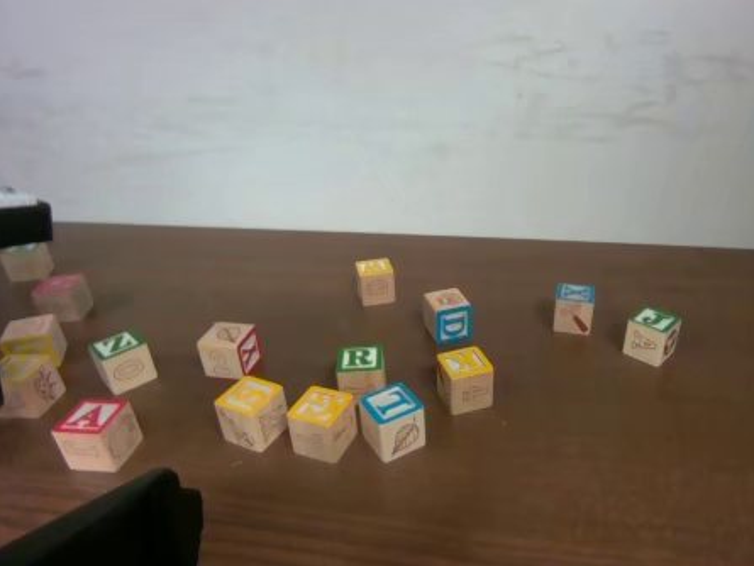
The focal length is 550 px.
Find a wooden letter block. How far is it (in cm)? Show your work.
Pixel: (249, 407)
Opposite edges: (240, 444), (262, 380)
Size in pixels = √((262 - 240)² + (444 - 380)²) = 68 px
Physical size ≈ 4.1 cm
Depth = focal length · physical size / size in pixels = 550 · 4.1 / 68 = 33.2 cm
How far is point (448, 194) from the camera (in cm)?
62.9
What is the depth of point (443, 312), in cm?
44.0
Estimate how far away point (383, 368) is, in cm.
38.5
